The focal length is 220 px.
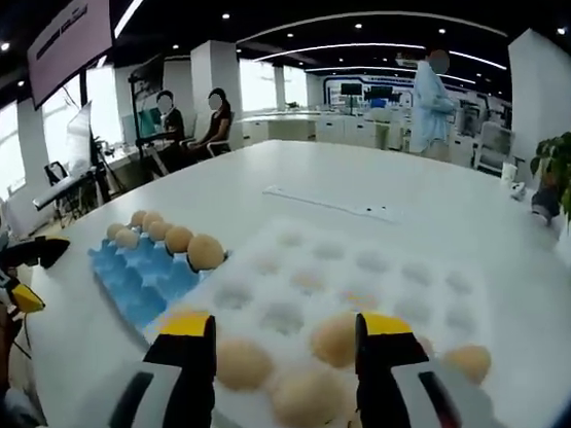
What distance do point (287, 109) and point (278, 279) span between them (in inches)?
262.63

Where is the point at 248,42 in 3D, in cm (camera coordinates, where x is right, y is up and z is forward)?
(-89.6, 416.0, 400.6)

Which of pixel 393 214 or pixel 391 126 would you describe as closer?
pixel 393 214

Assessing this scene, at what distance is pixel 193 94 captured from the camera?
12.930ft

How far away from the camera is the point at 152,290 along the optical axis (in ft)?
0.633

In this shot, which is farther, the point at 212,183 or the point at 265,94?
the point at 265,94

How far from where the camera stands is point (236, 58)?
3.850 m

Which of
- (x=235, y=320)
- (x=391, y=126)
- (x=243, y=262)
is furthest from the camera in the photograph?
(x=391, y=126)

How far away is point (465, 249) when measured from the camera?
257 millimetres

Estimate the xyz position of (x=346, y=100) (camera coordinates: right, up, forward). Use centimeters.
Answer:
(168.0, 315.4, 526.9)

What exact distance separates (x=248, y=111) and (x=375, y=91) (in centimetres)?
346.6

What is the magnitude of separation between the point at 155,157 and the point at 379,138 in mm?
2615

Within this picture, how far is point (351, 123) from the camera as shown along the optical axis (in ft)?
7.920

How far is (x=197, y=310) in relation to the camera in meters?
0.173

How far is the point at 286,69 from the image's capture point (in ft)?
19.346

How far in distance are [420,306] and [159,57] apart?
79.60 inches

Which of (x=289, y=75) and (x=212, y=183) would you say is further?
(x=289, y=75)

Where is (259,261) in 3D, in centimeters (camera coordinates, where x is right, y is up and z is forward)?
(-2.8, -5.3, 23.4)

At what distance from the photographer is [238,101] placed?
4.388m

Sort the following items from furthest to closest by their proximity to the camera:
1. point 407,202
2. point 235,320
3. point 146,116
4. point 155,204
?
point 146,116 > point 155,204 > point 407,202 > point 235,320

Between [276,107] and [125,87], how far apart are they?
4514 mm

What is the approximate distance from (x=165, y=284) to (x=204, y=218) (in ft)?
0.683

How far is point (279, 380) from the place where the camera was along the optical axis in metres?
0.113
